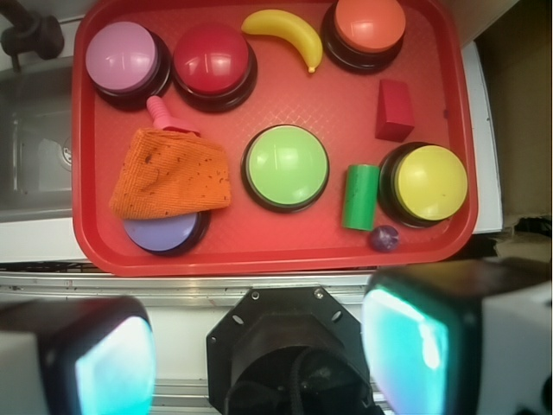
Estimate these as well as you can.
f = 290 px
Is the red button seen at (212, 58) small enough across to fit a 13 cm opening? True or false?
True.
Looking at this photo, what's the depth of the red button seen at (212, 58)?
I'd say 25.6 cm.
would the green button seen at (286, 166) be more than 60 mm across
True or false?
True.
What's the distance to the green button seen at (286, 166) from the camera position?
The camera is 26.6 cm from the green button seen at (286, 166).
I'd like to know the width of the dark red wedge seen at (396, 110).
I'd estimate 3.4 cm.
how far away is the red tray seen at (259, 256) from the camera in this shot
Close to 28.7 cm.
